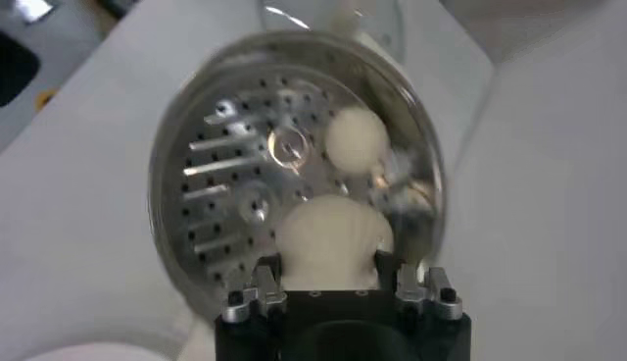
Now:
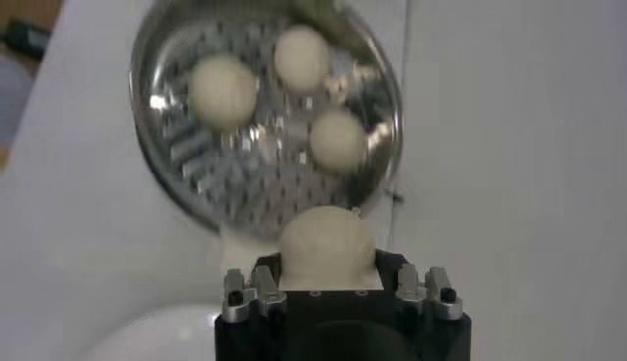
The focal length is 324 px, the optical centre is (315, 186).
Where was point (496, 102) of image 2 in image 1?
[542, 250]
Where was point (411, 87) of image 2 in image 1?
[456, 187]
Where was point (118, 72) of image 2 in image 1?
[169, 76]
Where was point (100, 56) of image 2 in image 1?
[159, 56]
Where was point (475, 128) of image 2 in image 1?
[510, 266]
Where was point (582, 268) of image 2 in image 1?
out of view
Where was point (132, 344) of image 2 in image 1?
out of view
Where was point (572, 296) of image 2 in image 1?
out of view
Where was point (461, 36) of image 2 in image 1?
[527, 161]
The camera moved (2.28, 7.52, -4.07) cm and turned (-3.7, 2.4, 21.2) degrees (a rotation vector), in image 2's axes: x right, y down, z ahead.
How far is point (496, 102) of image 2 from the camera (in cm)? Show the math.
Match in image 1: (542, 250)
Lens distortion: small
Corrected for the turn = (542, 250) rotated by (3.7, -2.4, -21.2) degrees = (526, 147)
Shift in y = 147 - 102 = 45 px
Pixels from centre = 147 - 186 = -39 px
Depth = (focal length * move down - pixels from centre * move ahead) / shift = (324 * 7.52 - (-39) * (-4.07)) / 45 = (2436.48 - 158.73) / 45 = 2277.75 / 45 = 50.6 cm
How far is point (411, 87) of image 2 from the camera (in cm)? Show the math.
Match in image 1: (456, 187)
Lens distortion: small
Corrected for the turn = (456, 187) rotated by (3.7, -2.4, -21.2) degrees = (428, 119)
Shift in y = 119 - 87 = 32 px
Pixels from centre = 119 - 186 = -67 px
Depth = (focal length * move down - pixels from centre * move ahead) / shift = (324 * 7.52 - (-67) * (-4.07)) / 32 = (2436.48 - 272.69) / 32 = 2163.79 / 32 = 67.6 cm
